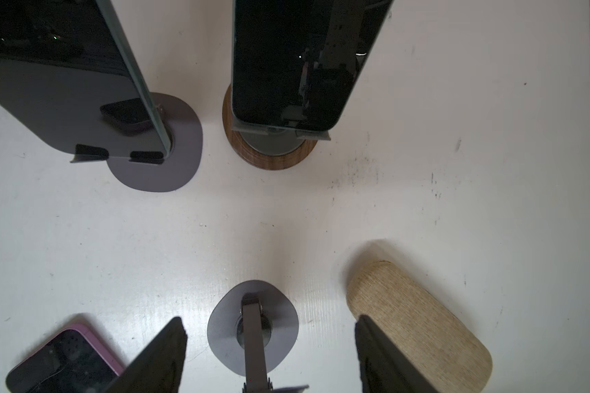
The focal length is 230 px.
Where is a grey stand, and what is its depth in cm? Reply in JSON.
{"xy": [254, 304], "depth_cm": 20.9}
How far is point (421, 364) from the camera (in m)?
0.20
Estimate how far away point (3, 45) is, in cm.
8.7
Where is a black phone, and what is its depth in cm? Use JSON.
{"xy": [302, 43], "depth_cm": 11.8}
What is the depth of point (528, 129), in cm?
25.1
